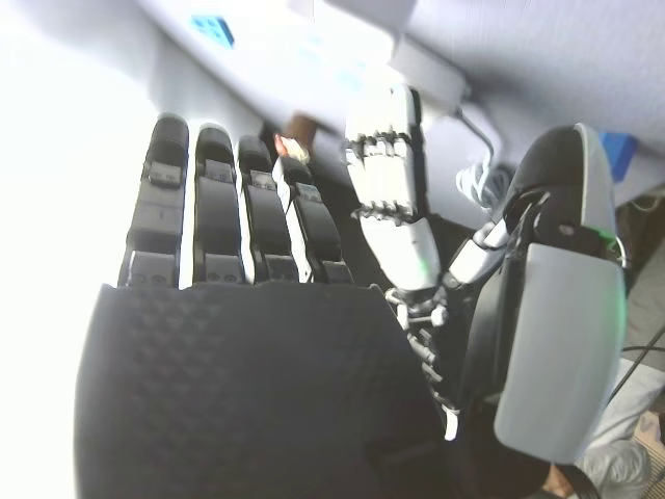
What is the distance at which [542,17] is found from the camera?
20.2cm

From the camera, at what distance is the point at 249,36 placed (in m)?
0.358

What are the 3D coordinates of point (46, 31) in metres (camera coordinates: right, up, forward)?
(-0.307, 0.251, 0.325)

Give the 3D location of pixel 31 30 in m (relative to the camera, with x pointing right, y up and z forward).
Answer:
(-0.314, 0.246, 0.315)

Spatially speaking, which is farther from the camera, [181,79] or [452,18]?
[181,79]

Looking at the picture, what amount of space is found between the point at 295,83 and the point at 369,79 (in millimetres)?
165

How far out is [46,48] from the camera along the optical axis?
33.1 centimetres

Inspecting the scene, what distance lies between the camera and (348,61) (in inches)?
11.43

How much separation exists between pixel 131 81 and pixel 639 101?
21.30 inches

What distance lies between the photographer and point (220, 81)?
536 millimetres

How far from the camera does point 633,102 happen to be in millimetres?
233

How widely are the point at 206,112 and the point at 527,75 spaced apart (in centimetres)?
47.1

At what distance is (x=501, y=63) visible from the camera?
10.09 inches

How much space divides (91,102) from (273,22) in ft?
0.836

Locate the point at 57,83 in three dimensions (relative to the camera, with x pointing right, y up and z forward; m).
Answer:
(-0.314, 0.209, 0.353)

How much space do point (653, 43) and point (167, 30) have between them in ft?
1.690

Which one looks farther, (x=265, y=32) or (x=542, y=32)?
(x=265, y=32)

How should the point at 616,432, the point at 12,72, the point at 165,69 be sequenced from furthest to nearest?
the point at 616,432 → the point at 165,69 → the point at 12,72

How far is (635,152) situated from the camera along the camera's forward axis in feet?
0.932

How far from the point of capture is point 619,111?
0.814 ft

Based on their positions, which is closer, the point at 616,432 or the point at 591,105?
the point at 591,105

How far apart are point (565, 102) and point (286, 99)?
0.367 metres

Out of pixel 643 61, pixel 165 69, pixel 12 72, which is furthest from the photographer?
pixel 165 69
